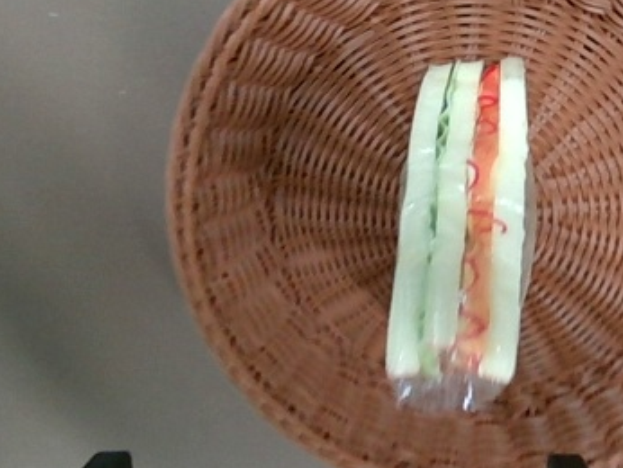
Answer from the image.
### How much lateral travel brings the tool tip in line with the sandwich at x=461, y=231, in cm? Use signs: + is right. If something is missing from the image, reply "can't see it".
+3.8

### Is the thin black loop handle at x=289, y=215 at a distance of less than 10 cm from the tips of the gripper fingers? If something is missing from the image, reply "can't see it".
can't see it

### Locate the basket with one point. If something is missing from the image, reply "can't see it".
x=267, y=159

